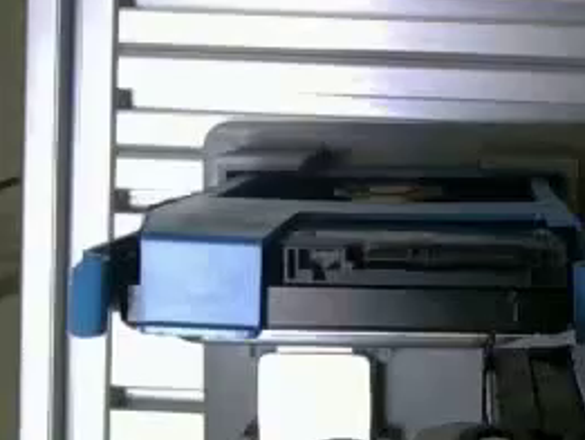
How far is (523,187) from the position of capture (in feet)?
0.919

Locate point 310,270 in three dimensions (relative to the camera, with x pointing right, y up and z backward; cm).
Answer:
(0.4, -1.1, -19.6)

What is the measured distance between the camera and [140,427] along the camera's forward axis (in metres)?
0.378

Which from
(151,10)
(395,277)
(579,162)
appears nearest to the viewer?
(395,277)

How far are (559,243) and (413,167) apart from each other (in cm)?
14.1

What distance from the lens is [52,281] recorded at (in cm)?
37.8

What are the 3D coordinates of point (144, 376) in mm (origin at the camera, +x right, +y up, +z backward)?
(-56, -60, -375)

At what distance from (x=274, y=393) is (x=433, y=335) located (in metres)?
0.157

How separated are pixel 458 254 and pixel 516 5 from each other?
0.166 metres

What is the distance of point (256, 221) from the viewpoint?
8.35 inches

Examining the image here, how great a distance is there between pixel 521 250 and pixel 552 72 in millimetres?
158

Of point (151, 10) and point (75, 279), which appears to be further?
point (151, 10)

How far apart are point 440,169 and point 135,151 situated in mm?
121

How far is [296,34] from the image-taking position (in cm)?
34.2

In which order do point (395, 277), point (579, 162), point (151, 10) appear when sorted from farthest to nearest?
point (151, 10) → point (579, 162) → point (395, 277)

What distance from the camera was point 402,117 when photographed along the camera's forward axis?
33.8 centimetres

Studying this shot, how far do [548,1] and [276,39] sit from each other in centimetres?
10.5

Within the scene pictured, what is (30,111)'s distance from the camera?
369mm

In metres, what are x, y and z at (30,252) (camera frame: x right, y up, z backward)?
(-0.101, -0.012, -0.377)

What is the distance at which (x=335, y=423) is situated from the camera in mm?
338

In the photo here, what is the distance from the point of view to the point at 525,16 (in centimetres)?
32.3

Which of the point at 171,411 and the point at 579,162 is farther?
the point at 171,411

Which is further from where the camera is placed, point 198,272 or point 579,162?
point 579,162
